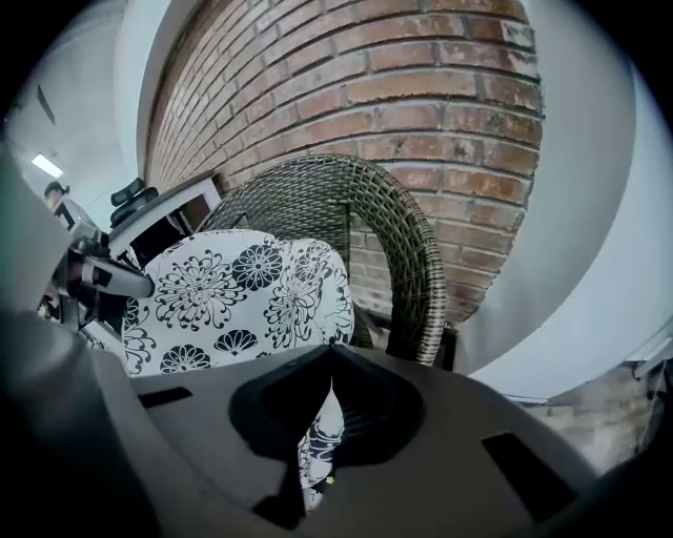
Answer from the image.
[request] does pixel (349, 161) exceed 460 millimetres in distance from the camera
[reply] No
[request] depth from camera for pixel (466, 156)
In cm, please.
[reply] 20.0 centimetres
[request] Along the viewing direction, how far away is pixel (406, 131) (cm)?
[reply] 22.5 centimetres
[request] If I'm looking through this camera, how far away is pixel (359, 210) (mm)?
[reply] 243 millimetres
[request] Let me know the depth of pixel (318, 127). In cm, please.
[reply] 28.5 centimetres
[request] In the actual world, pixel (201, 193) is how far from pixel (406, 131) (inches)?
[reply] 29.2 inches
